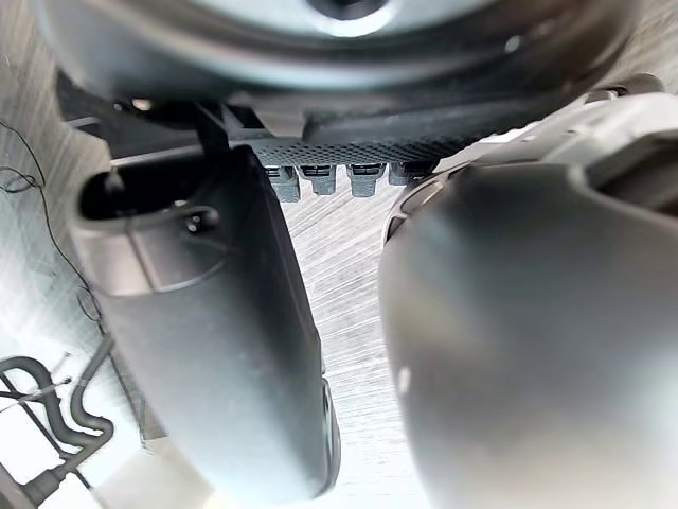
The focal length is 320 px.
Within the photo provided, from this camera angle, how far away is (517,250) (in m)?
0.114

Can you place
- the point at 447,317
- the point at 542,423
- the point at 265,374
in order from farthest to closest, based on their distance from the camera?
the point at 447,317, the point at 542,423, the point at 265,374

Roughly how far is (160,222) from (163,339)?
22 mm

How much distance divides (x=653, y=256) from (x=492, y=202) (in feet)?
0.204

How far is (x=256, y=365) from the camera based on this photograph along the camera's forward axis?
0.210 feet

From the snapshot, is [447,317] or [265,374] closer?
[265,374]

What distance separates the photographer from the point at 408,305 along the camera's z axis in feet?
0.472

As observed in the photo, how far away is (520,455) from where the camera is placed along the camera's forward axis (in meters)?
0.090

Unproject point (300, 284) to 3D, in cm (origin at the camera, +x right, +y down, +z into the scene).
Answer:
(-1.1, 0.6, 7.9)

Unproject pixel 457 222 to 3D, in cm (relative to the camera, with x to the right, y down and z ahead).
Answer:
(5.1, -1.7, 14.3)

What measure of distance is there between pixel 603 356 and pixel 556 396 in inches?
0.62

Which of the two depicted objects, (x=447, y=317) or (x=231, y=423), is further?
(x=447, y=317)

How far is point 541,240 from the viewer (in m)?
0.110

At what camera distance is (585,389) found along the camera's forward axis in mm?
82

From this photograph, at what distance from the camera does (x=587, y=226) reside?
0.102 metres

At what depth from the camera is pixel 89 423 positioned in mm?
979

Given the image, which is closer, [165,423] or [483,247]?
[165,423]

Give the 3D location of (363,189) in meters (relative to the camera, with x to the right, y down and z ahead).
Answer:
(0.009, -0.031, 0.140)

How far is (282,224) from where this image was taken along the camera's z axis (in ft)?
0.239

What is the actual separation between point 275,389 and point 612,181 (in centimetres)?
14.0

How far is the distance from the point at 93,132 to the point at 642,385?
128 mm

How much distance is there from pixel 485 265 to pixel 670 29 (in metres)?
0.549

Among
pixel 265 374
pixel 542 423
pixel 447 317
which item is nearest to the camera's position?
pixel 265 374
